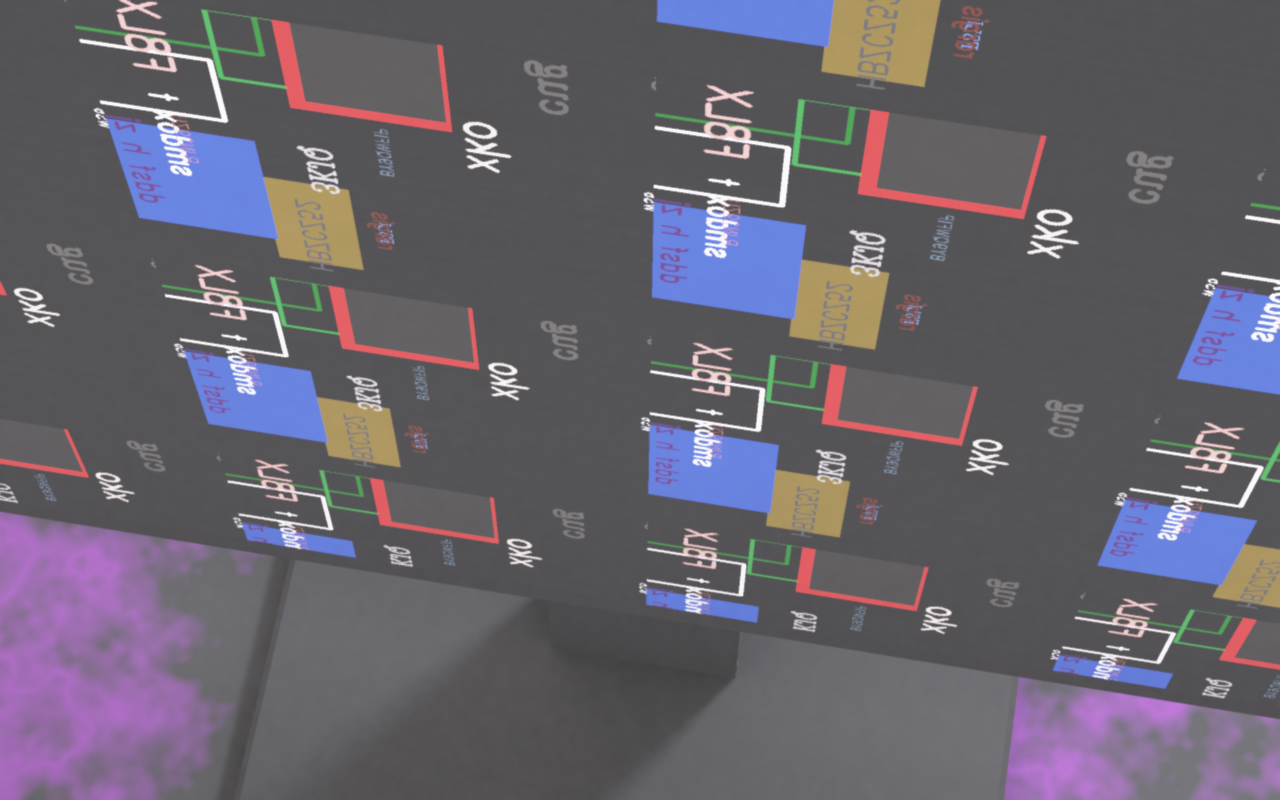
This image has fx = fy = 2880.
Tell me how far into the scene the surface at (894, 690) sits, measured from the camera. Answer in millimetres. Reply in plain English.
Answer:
The depth is 846 mm.
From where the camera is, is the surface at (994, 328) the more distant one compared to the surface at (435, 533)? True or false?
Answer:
false
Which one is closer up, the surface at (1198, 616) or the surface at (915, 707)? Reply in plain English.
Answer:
It looks like the surface at (1198, 616) is nearer.
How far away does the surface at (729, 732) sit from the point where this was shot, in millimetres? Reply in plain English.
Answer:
841 mm or so.
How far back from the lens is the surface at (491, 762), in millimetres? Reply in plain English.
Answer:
Looks like 837 mm.
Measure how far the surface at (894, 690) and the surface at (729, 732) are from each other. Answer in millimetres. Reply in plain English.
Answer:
Just about 50 mm.
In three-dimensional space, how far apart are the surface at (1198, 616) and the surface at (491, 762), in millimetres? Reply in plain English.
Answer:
Roughly 226 mm.
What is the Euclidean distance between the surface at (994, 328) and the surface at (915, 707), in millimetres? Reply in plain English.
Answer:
279 mm
